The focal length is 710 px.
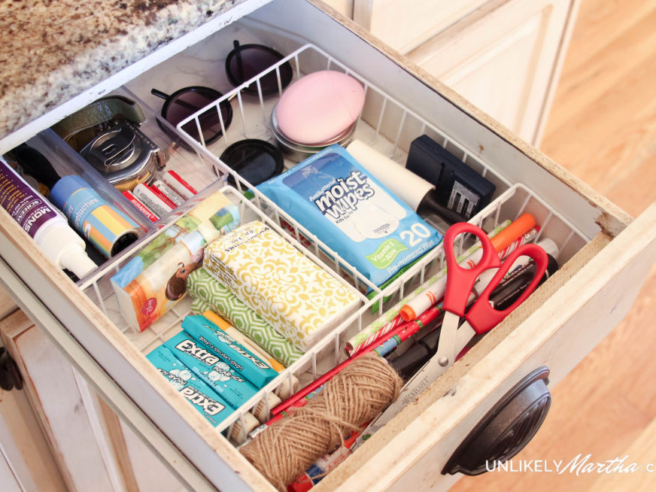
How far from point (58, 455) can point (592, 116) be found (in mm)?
1489

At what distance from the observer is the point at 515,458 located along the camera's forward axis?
1.32 meters

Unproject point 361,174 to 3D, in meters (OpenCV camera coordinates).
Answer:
(0.04, -0.08, 0.75)

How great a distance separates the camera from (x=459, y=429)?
0.54 metres

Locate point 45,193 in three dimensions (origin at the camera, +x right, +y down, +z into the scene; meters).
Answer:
(-0.28, -0.05, 0.70)

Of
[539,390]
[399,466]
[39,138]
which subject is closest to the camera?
[399,466]

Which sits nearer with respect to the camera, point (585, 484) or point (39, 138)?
point (39, 138)

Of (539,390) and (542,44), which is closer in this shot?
(539,390)

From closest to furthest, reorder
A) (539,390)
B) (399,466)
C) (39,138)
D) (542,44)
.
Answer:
(399,466), (539,390), (39,138), (542,44)

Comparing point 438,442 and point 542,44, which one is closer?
point 438,442

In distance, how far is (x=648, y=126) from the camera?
5.90 feet

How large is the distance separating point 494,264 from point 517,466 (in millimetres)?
762

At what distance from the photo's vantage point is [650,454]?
4.27 ft

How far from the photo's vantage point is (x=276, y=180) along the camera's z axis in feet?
2.41

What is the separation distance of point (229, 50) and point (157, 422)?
0.52 meters

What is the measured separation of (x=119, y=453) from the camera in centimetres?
96

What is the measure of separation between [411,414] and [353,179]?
0.29m

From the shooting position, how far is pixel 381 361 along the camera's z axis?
1.96ft

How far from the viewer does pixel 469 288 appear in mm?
666

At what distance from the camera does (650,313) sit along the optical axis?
4.84 feet

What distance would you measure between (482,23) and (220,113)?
475 millimetres

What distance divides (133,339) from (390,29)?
0.56 metres

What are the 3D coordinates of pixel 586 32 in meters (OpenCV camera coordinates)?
(0.73, -0.61, 2.02)
